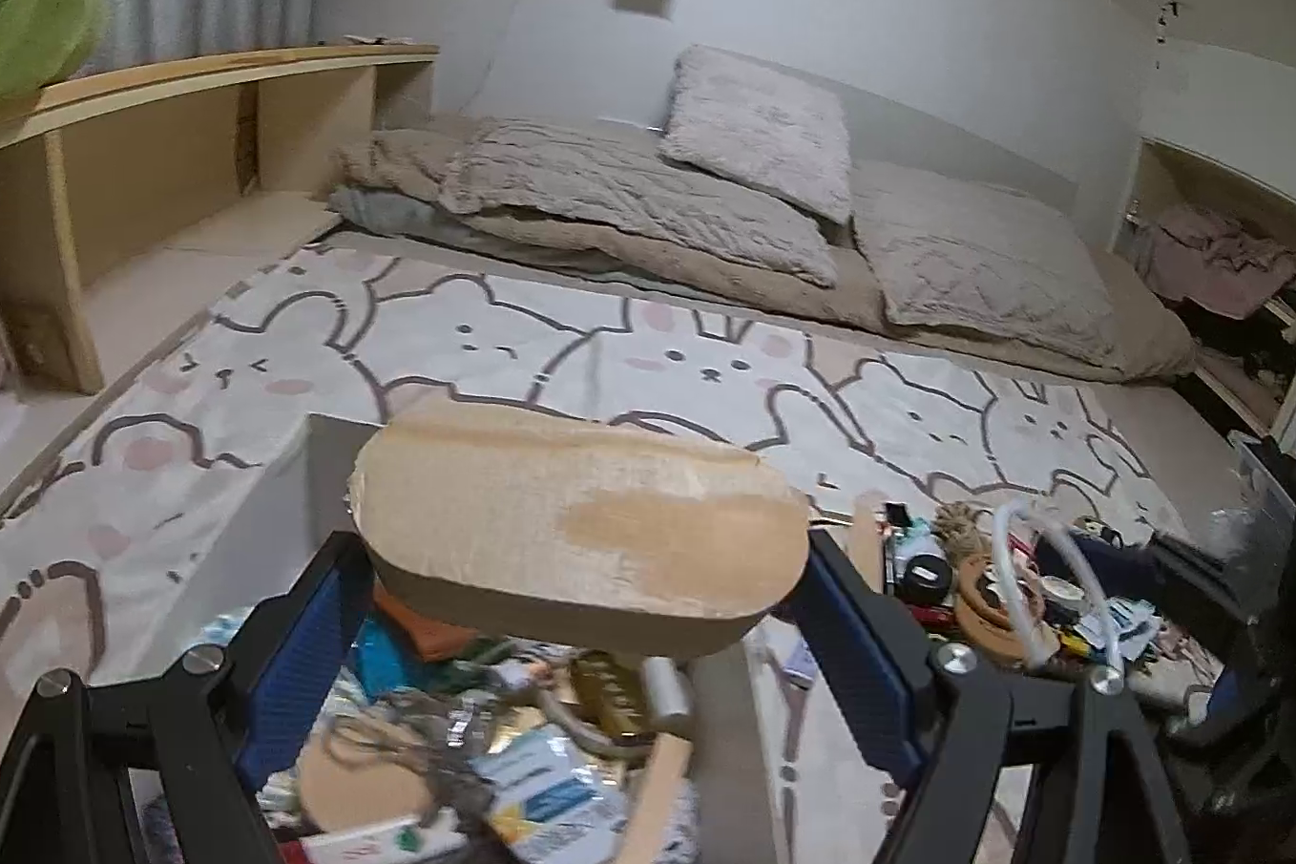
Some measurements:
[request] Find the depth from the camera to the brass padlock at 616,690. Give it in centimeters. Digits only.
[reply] 28.5
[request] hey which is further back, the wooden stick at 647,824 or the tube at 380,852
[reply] wooden stick
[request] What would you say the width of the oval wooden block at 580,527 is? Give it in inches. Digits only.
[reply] 1.6
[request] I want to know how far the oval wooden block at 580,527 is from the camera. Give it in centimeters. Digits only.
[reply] 9.8
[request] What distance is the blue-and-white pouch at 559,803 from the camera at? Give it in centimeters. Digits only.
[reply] 21.6
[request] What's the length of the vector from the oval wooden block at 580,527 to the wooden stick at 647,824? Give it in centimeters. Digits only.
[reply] 20.4
